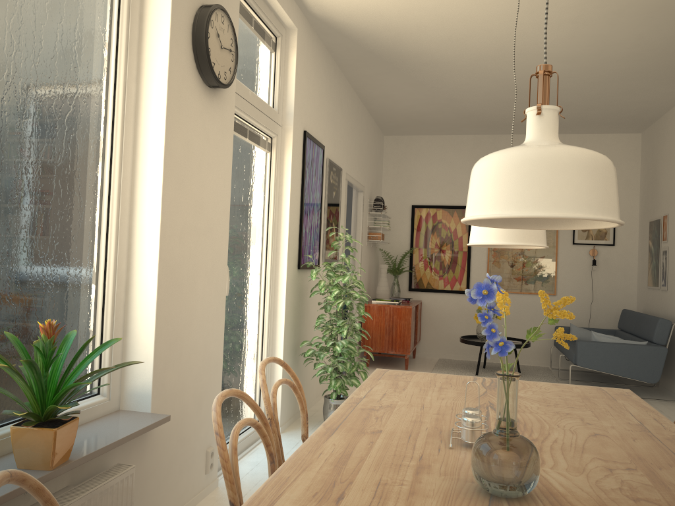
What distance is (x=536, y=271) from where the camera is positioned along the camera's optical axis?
731 cm

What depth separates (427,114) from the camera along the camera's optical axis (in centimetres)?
667

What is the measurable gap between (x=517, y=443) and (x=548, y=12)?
367 centimetres

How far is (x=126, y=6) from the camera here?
7.61 ft

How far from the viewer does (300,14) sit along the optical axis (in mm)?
4055

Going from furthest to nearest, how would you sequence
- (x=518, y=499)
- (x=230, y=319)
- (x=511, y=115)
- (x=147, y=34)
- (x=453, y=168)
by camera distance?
(x=453, y=168) → (x=511, y=115) → (x=230, y=319) → (x=147, y=34) → (x=518, y=499)

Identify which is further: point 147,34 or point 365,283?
point 365,283

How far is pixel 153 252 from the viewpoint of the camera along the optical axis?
2.34 m

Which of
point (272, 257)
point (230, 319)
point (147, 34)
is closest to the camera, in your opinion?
point (147, 34)

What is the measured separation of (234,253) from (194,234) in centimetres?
74

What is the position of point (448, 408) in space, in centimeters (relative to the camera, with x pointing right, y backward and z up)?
(31, -165, -45)

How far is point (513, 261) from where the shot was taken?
7381 millimetres

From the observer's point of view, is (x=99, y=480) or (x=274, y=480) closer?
(x=274, y=480)

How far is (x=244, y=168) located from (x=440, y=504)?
9.05ft

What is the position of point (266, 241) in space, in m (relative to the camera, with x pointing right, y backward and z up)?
(-0.47, -3.88, 0.05)

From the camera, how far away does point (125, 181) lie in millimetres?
2337

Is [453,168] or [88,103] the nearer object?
[88,103]

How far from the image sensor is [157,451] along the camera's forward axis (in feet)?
7.82

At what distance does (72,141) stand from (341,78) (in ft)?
11.7

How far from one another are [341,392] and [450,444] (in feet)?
9.19

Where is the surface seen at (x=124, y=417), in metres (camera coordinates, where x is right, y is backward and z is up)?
(-0.82, -2.24, -0.65)

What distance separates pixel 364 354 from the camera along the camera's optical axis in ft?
21.3

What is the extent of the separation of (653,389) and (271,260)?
4501 mm
